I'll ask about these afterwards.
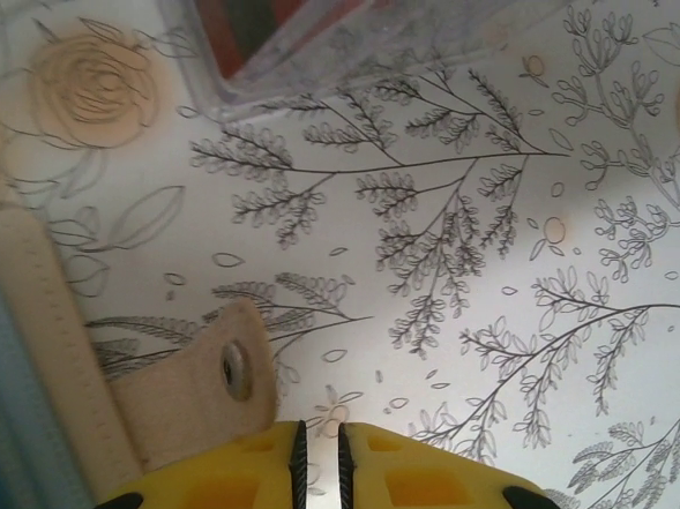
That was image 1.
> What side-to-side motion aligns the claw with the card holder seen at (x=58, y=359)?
Left: 5.7 cm.
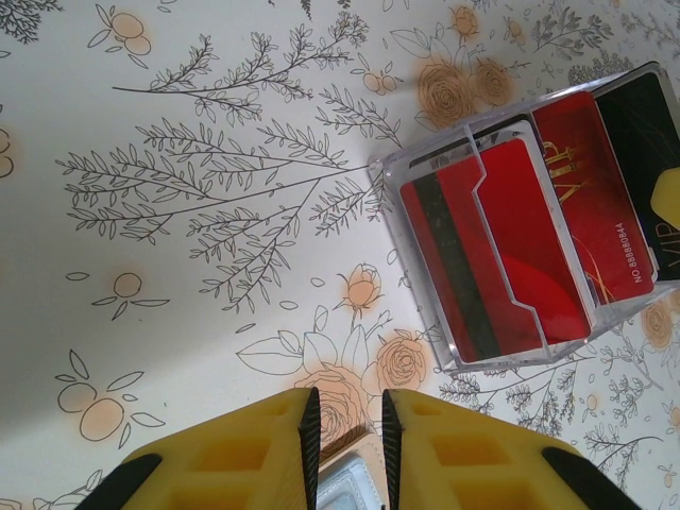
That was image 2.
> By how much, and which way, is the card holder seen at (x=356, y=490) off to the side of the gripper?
Right: 0.3 cm.
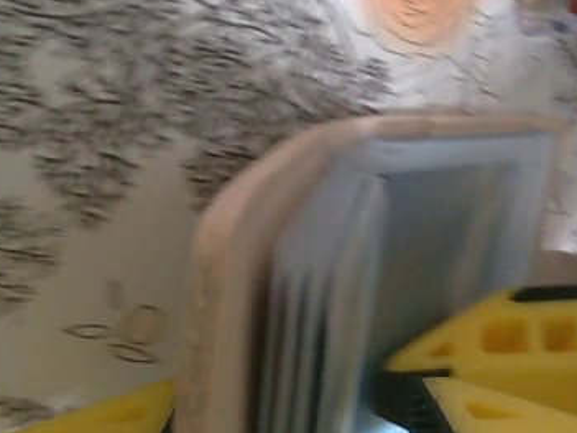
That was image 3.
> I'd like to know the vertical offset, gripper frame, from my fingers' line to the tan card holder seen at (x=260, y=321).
Up: 1.1 cm.
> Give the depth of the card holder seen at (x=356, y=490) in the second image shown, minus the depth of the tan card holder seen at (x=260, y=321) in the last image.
6.5 cm.
